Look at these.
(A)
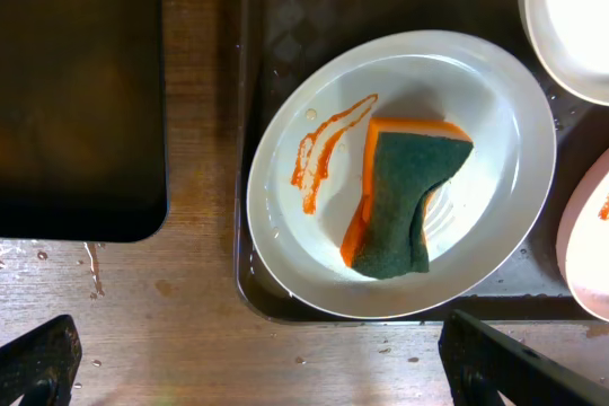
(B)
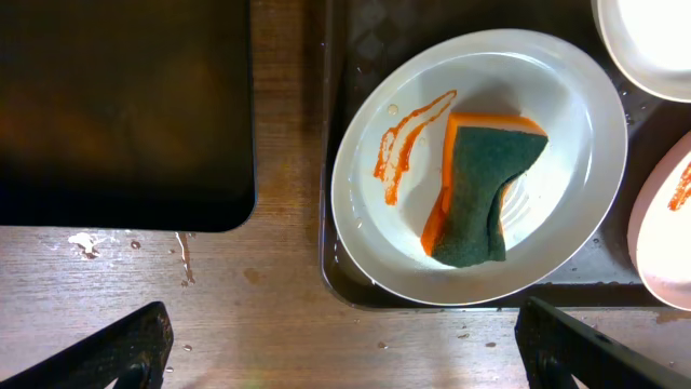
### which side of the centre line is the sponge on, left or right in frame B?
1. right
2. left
1.

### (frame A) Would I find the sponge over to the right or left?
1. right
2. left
1.

